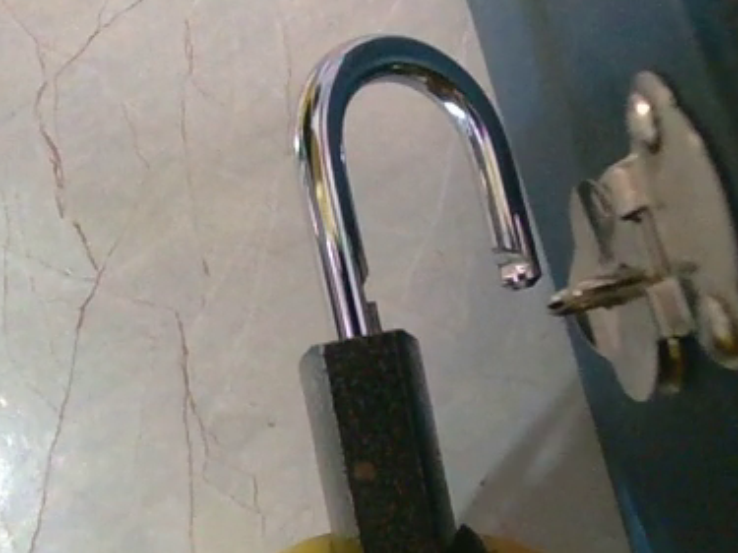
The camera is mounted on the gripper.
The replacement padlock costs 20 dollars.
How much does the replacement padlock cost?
The replacement padlock costs 20 dollars.
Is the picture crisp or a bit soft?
A bit soft and grainy.
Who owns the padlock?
Can't tell from the photo.
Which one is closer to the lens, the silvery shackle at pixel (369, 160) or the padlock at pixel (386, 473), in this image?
padlock
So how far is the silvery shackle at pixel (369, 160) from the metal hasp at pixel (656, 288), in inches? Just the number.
2.7
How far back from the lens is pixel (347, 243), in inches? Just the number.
3.1
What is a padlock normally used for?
It is used to lock things such as doors, boxes or gates.
